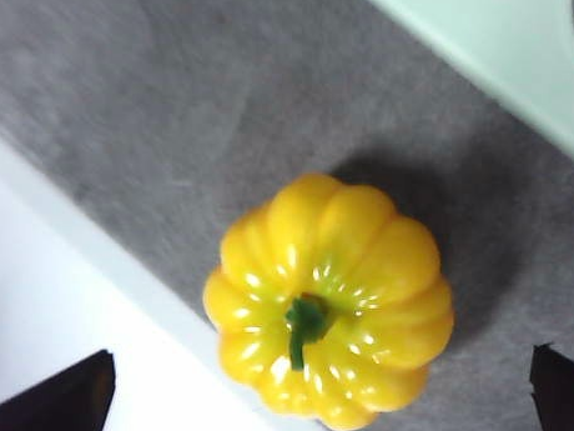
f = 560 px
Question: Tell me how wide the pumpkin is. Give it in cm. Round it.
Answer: 8 cm.

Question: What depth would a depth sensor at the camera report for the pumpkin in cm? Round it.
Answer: 17 cm.

